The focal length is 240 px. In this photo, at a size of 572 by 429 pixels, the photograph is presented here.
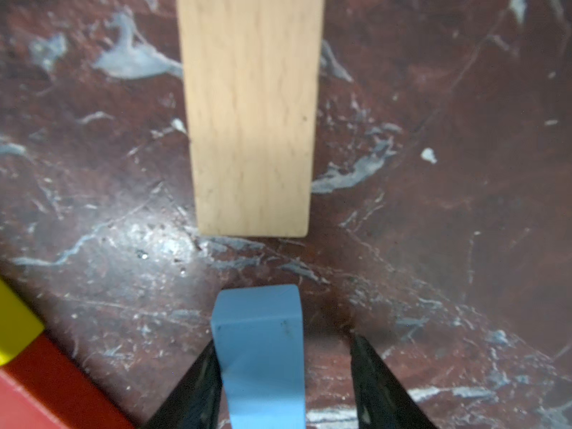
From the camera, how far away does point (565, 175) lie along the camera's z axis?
8.0 cm

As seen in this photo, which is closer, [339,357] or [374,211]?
[374,211]

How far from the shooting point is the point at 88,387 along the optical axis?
0.098 metres

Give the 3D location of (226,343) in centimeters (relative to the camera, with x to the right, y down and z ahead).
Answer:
(-1.9, 3.9, 7.8)

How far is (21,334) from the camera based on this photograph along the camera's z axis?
81mm

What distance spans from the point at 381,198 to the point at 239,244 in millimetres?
49

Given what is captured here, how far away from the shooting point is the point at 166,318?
9.2cm

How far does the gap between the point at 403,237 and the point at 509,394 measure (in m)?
0.107

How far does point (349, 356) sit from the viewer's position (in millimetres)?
104

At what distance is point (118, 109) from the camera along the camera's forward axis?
66 mm

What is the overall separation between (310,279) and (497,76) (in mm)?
81

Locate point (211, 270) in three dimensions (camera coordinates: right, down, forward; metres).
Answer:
(-0.026, 0.018, 0.085)

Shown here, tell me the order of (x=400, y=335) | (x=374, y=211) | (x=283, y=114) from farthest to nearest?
(x=400, y=335), (x=374, y=211), (x=283, y=114)

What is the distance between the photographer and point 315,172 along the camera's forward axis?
7.5 centimetres

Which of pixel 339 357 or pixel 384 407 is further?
pixel 339 357

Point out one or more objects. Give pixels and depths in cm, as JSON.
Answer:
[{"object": "plain wooden bar", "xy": [249, 110], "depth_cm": 5.4}, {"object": "small blue block", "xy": [258, 357], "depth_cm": 8.1}]

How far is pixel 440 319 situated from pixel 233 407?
0.087m

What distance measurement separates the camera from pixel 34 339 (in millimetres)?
87
